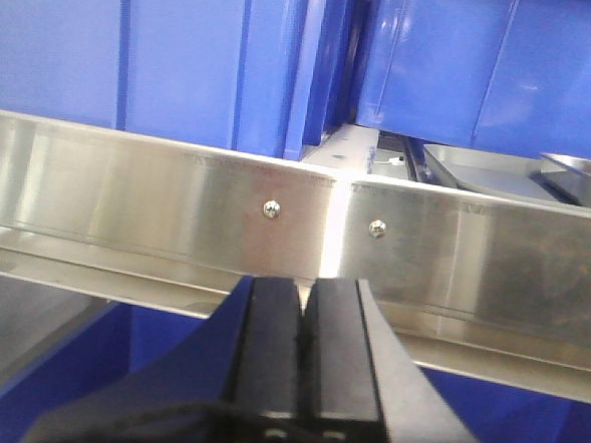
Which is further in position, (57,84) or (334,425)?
(57,84)

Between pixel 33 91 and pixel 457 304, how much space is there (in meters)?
0.276

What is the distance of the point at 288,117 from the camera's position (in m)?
0.306

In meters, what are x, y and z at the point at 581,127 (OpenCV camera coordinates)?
(0.291, -0.096, 0.506)

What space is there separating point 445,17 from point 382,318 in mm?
460

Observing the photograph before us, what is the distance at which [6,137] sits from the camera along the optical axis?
279 mm

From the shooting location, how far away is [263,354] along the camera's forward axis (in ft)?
0.284

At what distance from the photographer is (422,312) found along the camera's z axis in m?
0.264

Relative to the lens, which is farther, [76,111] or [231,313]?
[76,111]

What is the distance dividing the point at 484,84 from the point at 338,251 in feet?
1.074

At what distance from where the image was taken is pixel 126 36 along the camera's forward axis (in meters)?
0.289

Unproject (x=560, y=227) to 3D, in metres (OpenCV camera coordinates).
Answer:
(0.128, 0.003, 0.242)

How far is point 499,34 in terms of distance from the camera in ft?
1.566

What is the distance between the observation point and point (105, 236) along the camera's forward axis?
0.933 feet

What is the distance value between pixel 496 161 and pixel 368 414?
1.531 ft

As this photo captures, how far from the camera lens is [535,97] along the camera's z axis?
500mm

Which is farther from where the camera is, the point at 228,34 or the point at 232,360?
the point at 228,34

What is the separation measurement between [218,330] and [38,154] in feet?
0.772

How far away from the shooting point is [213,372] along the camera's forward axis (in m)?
0.077

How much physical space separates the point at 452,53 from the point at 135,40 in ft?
1.087

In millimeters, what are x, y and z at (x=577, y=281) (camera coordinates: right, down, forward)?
(139, 29, 249)
